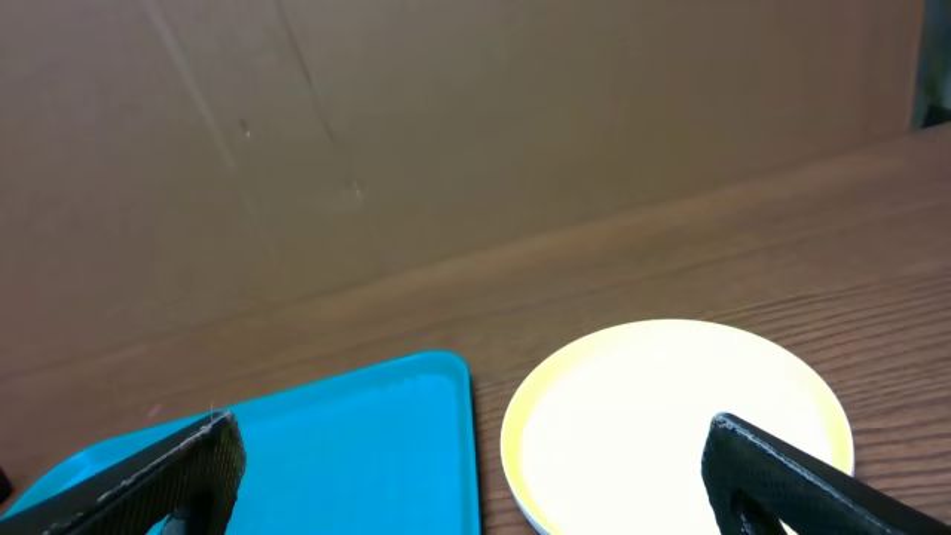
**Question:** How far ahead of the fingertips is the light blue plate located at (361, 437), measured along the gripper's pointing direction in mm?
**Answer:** 214 millimeters

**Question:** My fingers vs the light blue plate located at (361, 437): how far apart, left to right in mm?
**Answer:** 87 millimeters to the left

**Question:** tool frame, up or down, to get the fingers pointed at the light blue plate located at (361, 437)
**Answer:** down

